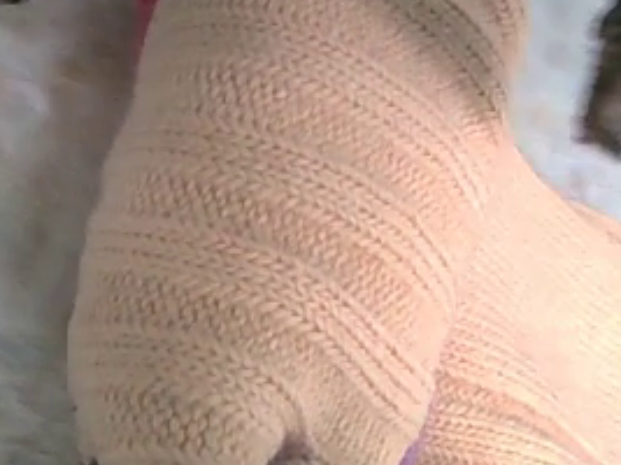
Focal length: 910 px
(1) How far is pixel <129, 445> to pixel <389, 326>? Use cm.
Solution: It comes to 2.9 centimetres.
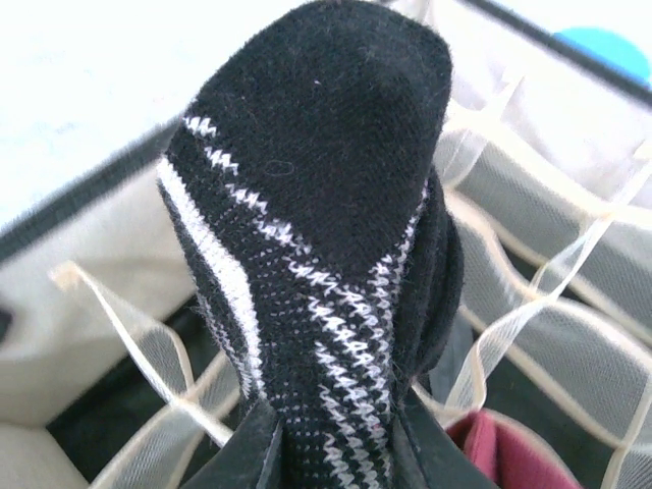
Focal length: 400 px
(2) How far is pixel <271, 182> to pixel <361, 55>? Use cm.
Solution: It comes to 2.5 centimetres.
